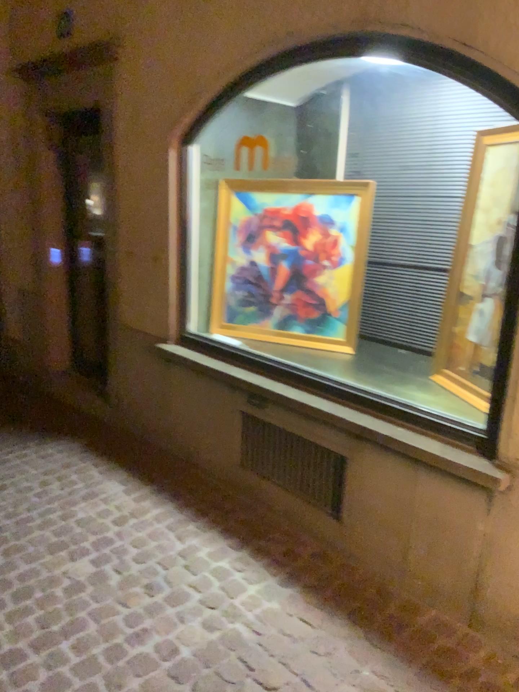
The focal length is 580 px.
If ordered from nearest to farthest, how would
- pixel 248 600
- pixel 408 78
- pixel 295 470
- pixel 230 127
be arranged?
pixel 248 600 < pixel 295 470 < pixel 408 78 < pixel 230 127

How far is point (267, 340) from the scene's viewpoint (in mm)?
3355

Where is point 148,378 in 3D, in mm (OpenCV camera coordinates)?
(-678, 247, 3578)

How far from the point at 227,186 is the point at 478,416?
1.64 metres

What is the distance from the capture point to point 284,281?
10.9ft

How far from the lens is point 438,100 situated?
9.75 ft

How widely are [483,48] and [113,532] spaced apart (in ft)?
8.00

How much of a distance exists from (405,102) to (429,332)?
1240mm

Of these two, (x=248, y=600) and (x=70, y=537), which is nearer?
(x=248, y=600)

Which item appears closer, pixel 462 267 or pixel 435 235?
pixel 462 267

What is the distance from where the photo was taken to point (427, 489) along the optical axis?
2174 millimetres

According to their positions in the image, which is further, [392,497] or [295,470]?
[295,470]

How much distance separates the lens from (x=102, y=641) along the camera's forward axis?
2045mm

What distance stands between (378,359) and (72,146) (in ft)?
9.29

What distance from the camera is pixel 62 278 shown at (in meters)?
4.51

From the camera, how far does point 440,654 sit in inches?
79.3

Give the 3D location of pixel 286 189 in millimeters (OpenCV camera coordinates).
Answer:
(133, -704, 2734)

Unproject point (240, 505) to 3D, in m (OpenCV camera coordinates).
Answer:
(-0.09, 0.84, 2.92)

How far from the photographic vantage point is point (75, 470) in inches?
130

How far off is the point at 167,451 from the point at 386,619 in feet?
5.63

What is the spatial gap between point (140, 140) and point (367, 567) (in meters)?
2.55

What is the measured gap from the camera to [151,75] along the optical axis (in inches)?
125

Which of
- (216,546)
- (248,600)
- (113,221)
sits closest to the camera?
(248,600)
